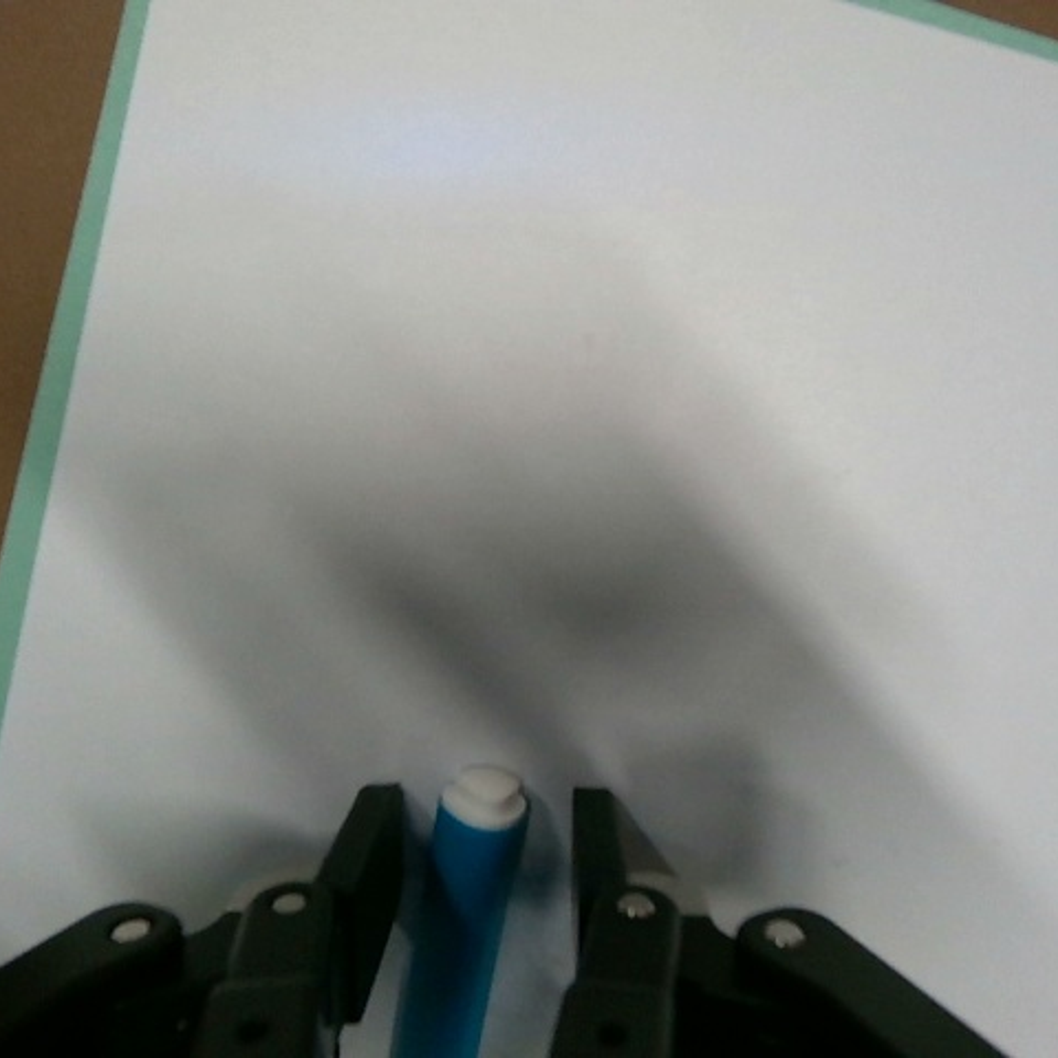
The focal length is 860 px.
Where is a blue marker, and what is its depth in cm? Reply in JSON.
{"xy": [466, 926], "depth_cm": 15.1}
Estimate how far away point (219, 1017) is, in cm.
8.9
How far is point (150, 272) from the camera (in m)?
0.15
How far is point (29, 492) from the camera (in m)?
0.15
